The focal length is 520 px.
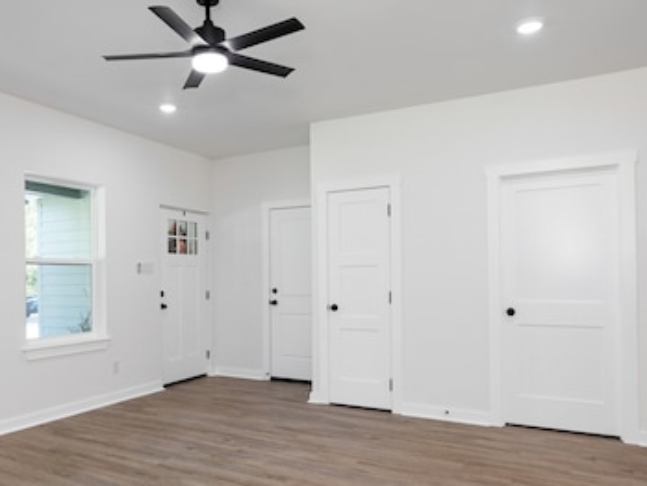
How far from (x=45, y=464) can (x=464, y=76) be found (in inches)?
164

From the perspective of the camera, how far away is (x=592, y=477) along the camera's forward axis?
3.32 meters

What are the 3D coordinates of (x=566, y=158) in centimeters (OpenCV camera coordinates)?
(187, -63, 441)

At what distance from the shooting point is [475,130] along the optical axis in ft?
15.4

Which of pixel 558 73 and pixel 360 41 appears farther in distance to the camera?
pixel 558 73

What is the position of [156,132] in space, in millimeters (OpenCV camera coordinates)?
(-1792, -1148, 5423)

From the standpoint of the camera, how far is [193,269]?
639 cm

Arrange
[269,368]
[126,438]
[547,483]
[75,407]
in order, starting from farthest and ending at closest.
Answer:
[269,368], [75,407], [126,438], [547,483]

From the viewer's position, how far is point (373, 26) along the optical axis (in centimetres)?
338

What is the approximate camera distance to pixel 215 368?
6543 mm

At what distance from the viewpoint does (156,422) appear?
4.28 meters

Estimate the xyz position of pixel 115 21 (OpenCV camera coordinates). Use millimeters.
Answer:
(-1252, -1304, 3083)

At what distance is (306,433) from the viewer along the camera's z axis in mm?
4059

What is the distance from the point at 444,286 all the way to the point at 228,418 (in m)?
2.24

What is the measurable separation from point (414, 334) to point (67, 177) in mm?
3524

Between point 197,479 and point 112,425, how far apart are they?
4.95 feet

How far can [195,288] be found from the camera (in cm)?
640

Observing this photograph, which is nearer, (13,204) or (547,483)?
(547,483)

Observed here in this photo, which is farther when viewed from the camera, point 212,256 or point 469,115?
point 212,256

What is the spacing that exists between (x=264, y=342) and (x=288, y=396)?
1051 mm

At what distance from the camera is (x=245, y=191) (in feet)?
21.5

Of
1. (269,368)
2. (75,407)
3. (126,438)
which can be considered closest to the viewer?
(126,438)

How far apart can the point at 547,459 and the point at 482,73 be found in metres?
2.83
